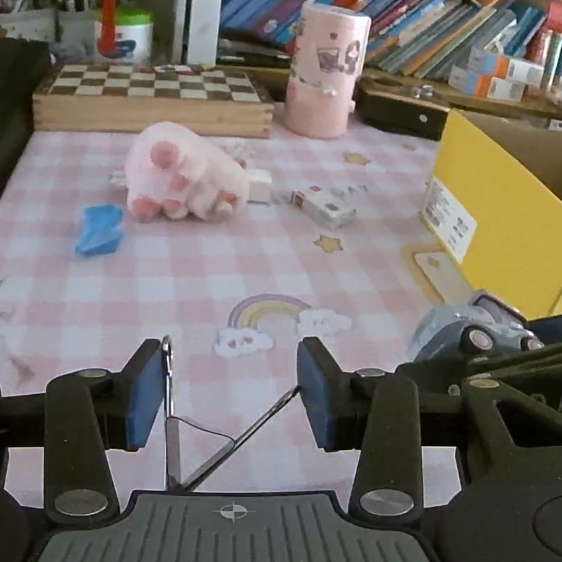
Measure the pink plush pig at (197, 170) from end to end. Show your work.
Physical size ≈ 10.1 cm
Endpoints: (125, 172), (243, 170)
Apparent size = √((243 - 125)² + (172 - 170)²) = 118 px
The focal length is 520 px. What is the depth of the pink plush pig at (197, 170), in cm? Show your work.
Distance from the camera = focal length × physical size / apparent size = 520 × 10.1 / 118 = 44.5 cm
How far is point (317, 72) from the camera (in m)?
0.609
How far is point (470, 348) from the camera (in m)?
0.175
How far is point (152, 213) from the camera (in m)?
0.439
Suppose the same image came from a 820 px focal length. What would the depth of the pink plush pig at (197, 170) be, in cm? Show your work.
Distance from the camera = focal length × physical size / apparent size = 820 × 10.1 / 118 = 70.2 cm
